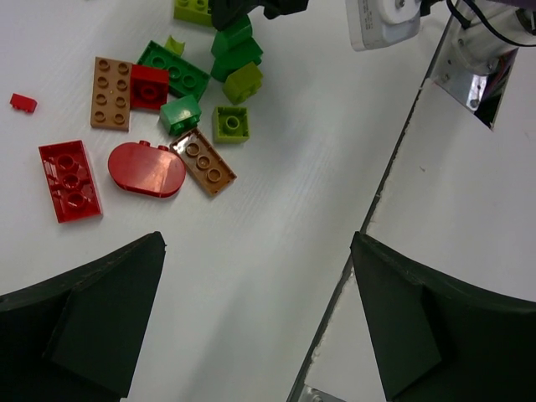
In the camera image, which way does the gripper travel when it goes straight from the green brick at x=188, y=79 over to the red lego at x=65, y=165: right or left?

Left.

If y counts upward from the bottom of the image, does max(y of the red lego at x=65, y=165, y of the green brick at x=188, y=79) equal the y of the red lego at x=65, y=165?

No.

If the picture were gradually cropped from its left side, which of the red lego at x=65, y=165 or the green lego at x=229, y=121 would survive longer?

The green lego.

